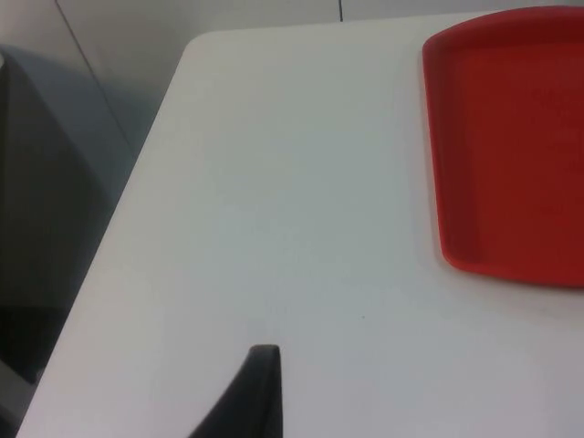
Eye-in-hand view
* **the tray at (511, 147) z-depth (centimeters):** 54.9
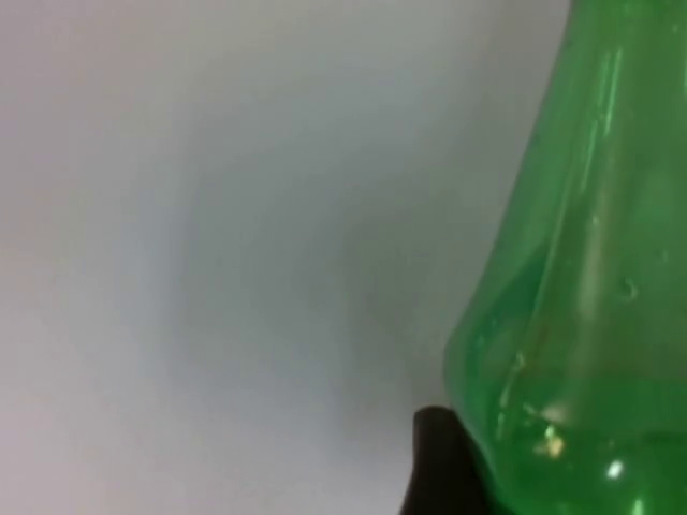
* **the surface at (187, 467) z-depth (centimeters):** 14.8
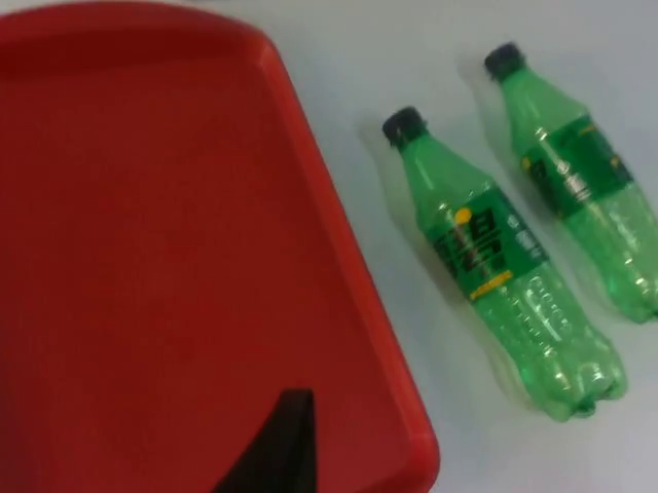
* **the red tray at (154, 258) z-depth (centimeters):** 38.7
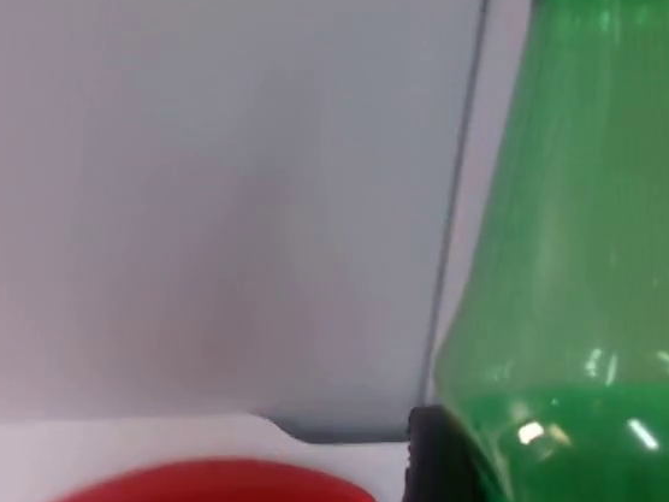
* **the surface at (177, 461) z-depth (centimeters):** 52.1
